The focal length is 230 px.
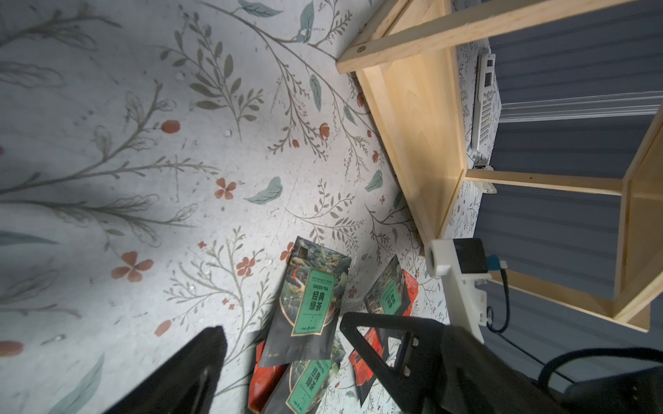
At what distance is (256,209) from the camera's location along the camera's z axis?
153mm

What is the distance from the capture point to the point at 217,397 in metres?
0.154

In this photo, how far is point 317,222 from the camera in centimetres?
19.8

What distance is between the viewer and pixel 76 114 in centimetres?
9.0

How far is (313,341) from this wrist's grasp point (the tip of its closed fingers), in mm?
131

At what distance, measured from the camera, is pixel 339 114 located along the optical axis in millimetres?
196

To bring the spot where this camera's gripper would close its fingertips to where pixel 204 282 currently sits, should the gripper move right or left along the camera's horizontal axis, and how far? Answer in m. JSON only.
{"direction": "left", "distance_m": 0.074}

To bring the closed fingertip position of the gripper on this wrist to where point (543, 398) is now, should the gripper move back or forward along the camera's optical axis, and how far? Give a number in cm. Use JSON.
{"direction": "back", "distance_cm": 3.6}

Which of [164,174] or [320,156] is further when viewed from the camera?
[320,156]

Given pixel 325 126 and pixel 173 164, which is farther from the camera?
pixel 325 126

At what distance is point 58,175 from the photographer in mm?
89

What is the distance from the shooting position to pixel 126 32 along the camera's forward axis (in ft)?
0.318

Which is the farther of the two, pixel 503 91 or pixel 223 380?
pixel 503 91

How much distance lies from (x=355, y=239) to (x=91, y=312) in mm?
192

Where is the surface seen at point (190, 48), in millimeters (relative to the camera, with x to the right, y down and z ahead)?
(-69, -72, 114)

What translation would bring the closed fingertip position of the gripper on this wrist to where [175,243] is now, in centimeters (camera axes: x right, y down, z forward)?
(-8.2, -3.2, 2.7)

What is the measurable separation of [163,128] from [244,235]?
70mm

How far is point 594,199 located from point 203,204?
849mm

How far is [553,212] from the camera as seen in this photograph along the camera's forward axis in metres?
0.616

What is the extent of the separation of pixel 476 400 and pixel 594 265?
0.755m

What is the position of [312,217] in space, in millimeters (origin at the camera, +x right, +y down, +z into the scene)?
(-15, 8, 192)

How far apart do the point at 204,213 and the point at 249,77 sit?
78 mm

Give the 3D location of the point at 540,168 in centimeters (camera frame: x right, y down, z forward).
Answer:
(58.6, -10.1, 65.0)

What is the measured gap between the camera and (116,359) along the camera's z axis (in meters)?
0.111

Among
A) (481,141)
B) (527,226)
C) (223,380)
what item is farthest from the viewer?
(527,226)

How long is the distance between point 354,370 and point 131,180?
11.51 inches

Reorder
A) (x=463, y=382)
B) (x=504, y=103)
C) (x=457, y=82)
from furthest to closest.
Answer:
(x=504, y=103)
(x=457, y=82)
(x=463, y=382)
